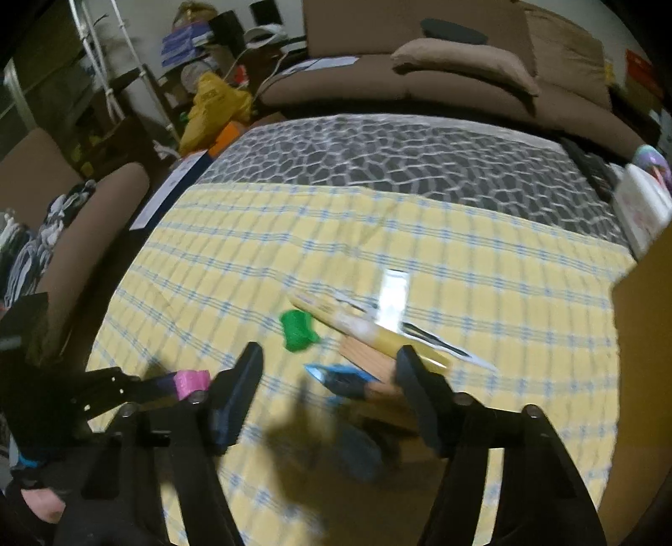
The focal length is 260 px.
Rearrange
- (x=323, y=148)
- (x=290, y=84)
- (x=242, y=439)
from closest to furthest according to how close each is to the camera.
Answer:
(x=242, y=439) < (x=323, y=148) < (x=290, y=84)

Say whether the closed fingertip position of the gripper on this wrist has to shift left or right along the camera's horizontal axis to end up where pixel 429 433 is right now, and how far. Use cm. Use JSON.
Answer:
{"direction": "right", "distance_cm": 3.2}

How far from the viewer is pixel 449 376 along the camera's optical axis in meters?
0.175

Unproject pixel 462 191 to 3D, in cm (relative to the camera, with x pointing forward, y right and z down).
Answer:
(27.9, 16.6, -11.0)

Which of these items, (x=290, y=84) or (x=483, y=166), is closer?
(x=483, y=166)

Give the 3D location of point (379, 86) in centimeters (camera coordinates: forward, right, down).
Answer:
(72.1, 17.8, -68.6)

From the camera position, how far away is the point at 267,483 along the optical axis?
14.8 cm

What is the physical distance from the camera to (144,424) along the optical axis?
6.1 cm

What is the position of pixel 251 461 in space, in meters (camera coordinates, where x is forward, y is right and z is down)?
(0.160, -0.061, 0.143)

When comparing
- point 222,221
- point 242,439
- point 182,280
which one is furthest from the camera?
point 222,221

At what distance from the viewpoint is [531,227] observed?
22.9cm

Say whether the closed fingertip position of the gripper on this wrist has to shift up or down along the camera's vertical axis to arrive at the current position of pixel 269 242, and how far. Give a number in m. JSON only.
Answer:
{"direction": "up", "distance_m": 0.077}

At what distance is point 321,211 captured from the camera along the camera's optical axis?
29.6 cm

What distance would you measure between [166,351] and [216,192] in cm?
26.4

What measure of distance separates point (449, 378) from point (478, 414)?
0.123 metres

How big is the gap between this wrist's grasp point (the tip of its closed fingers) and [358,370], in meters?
0.059

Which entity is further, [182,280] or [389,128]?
[389,128]

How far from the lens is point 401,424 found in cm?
14.0

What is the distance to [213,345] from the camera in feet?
0.739

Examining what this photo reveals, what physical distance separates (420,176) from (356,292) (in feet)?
0.627

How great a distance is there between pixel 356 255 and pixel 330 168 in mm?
169

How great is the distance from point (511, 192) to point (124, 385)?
18.29 inches

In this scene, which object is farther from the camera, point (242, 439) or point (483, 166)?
point (483, 166)

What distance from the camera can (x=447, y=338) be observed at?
0.191m

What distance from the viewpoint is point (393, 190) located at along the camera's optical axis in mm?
298

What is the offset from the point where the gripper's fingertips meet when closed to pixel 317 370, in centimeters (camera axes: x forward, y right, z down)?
(6.4, -1.1, 3.4)

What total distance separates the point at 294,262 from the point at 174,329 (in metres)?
0.154
